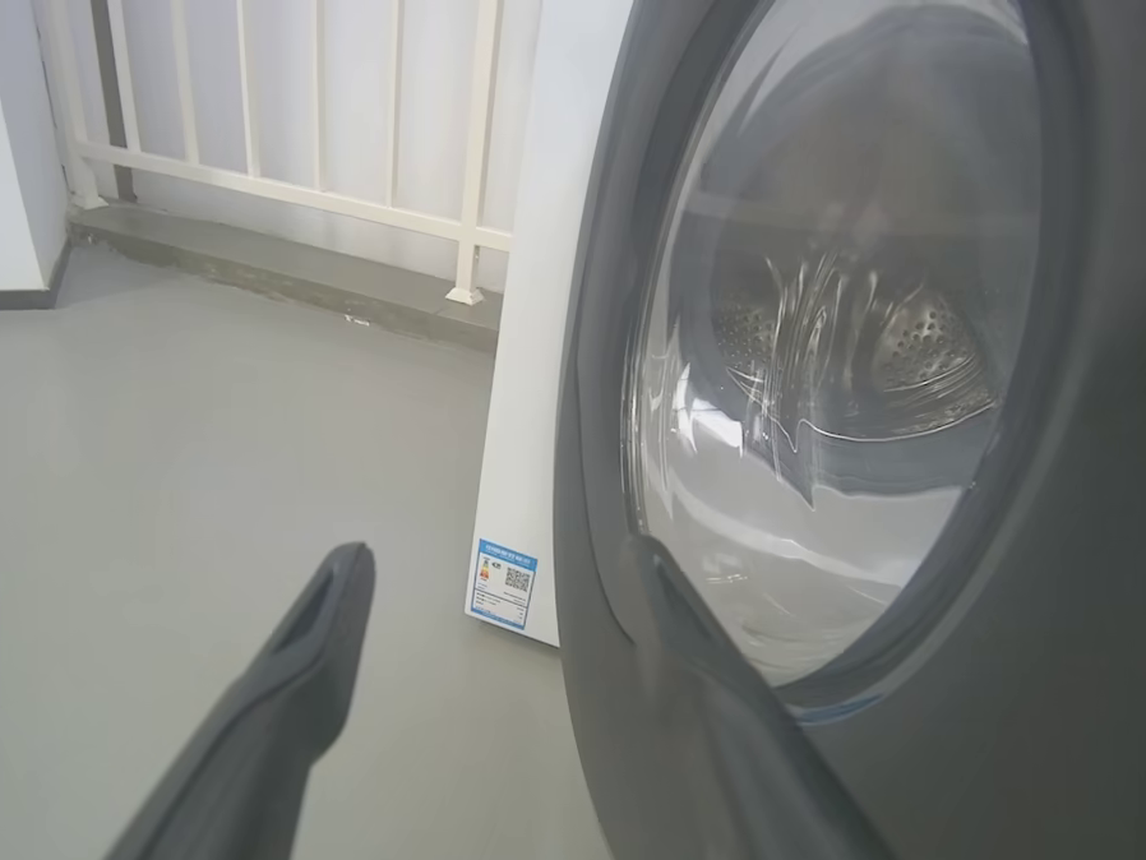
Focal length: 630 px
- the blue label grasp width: 65 mm
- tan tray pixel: Tan tray not visible
